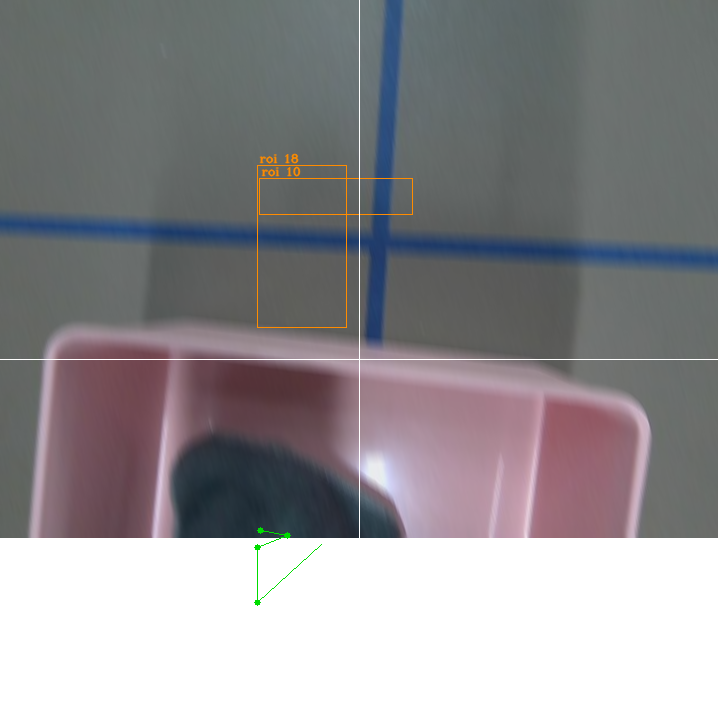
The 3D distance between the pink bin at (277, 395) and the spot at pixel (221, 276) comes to 7.9 centimeters.
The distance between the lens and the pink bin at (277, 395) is 31.5 centimeters.
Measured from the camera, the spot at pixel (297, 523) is 28.3 centimeters away.
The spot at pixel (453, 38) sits 30.5 centimeters from the camera.
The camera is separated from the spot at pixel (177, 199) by 32.1 centimeters.
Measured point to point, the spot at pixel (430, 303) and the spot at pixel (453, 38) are 15.4 centimeters apart.
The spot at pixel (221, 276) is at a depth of 32.0 centimeters.
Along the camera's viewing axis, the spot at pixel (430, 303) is 31.0 centimeters out.
